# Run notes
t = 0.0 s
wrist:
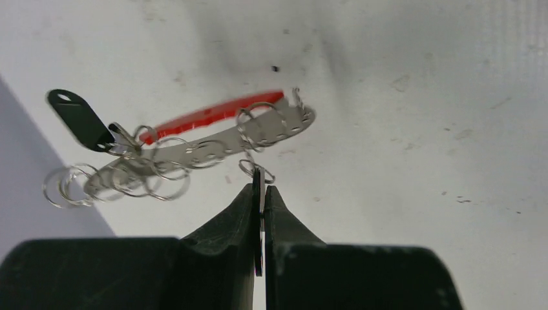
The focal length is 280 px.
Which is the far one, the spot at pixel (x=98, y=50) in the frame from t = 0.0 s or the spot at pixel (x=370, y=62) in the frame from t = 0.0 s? the spot at pixel (x=98, y=50) in the frame from t = 0.0 s
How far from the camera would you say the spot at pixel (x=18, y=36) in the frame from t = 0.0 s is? 0.358 m
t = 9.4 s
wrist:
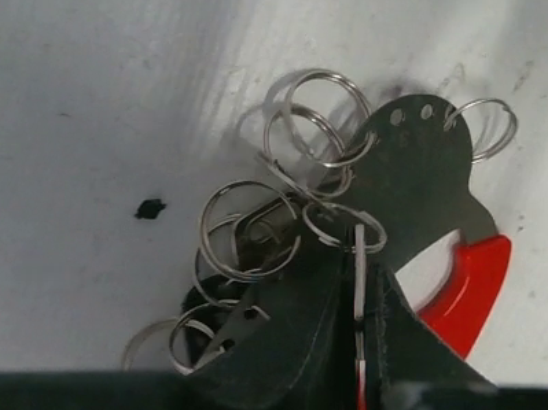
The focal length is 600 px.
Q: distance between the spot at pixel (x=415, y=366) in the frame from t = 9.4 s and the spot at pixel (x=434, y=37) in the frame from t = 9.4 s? 0.097 m
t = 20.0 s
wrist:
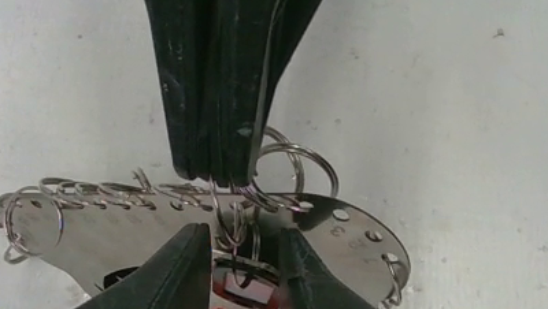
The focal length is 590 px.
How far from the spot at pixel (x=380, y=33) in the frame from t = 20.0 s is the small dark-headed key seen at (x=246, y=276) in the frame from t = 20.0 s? 0.160 m
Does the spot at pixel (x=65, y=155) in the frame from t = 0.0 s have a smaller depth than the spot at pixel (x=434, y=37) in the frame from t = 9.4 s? no
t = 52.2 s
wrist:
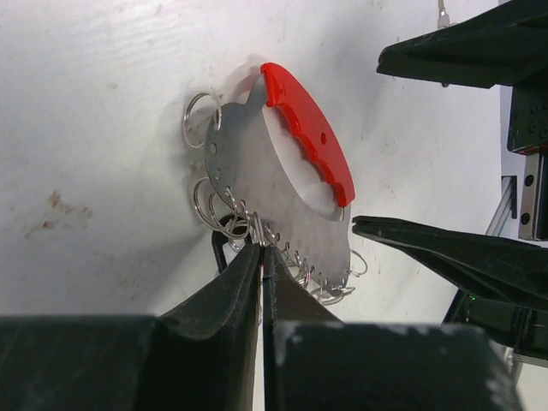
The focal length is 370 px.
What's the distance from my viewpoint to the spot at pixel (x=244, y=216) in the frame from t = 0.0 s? 0.098 m
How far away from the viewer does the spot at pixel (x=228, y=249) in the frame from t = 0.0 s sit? 0.064 m
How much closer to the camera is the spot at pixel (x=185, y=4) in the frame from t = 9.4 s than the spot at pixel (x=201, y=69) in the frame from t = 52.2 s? 0.033 m
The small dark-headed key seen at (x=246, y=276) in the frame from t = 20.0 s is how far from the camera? 0.159 m
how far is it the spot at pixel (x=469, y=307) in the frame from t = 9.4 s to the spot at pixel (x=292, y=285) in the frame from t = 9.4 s 0.065 m
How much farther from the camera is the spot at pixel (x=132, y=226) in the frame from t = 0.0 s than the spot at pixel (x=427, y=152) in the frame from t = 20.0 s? 0.249 m
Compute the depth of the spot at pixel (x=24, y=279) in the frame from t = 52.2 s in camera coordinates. 0.117 m
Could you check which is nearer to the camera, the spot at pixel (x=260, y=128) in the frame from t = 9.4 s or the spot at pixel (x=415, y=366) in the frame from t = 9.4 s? the spot at pixel (x=415, y=366) in the frame from t = 9.4 s
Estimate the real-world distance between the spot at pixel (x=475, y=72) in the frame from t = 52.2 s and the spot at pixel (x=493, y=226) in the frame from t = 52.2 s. 0.494 m
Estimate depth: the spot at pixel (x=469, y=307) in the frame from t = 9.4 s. 0.181 m
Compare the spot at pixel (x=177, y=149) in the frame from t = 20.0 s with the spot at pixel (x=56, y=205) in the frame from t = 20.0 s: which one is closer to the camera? the spot at pixel (x=177, y=149) in the frame from t = 20.0 s
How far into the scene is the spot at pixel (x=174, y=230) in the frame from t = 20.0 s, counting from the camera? 0.172 m
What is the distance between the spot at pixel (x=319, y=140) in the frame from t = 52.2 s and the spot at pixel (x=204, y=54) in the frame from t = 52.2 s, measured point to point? 0.081 m
